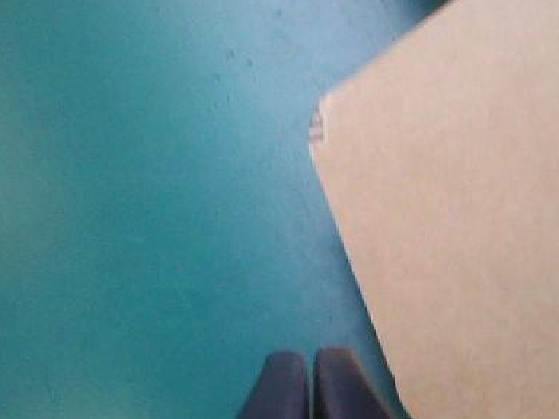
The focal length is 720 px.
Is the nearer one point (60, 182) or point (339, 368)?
point (339, 368)

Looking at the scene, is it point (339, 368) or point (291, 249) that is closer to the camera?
point (339, 368)

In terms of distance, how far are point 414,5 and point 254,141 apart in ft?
0.316

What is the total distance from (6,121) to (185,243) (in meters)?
0.104

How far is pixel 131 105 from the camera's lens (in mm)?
332

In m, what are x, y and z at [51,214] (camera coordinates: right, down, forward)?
(-0.101, 0.002, 0.323)

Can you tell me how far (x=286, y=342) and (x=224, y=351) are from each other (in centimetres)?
2.6

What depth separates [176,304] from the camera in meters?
0.306

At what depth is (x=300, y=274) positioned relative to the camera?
0.303 metres

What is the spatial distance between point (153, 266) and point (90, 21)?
124mm

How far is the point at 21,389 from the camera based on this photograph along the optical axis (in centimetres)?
30.5

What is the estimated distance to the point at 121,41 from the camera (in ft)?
1.117

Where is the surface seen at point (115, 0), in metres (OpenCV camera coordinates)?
(-0.077, -0.099, 0.346)

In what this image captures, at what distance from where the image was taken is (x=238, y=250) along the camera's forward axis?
0.309 m

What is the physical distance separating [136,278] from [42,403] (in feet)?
0.206

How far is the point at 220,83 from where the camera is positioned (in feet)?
1.080

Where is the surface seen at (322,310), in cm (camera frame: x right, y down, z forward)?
(1.8, 4.2, 29.8)

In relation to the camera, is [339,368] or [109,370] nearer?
[339,368]

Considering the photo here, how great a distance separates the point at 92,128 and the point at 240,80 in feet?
0.233

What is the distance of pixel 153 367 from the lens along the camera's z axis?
300mm

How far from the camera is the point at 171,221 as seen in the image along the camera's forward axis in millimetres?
316
